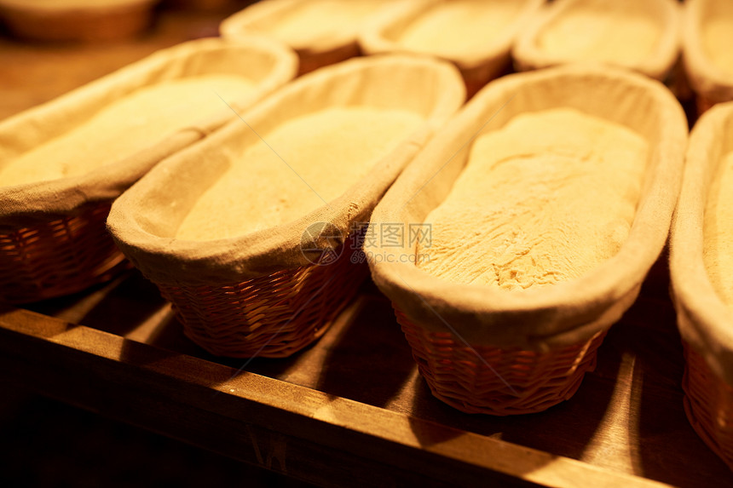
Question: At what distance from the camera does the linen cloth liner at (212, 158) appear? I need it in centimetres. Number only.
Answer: 48.4

